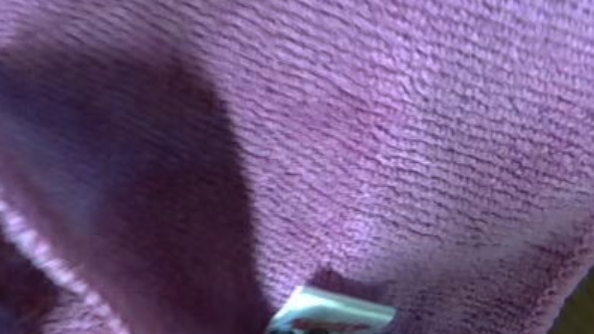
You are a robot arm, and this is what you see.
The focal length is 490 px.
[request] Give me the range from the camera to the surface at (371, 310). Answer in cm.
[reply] 9.6 cm from the camera.
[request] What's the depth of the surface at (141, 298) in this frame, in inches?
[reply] About 3.7 in from the camera.
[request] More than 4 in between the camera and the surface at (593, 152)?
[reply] no
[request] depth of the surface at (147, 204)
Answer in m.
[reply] The camera is 0.101 m from the surface at (147, 204).
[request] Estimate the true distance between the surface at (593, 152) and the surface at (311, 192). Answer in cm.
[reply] About 4.9 cm apart.
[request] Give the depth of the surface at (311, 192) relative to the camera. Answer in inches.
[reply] 3.7 in, roughly.
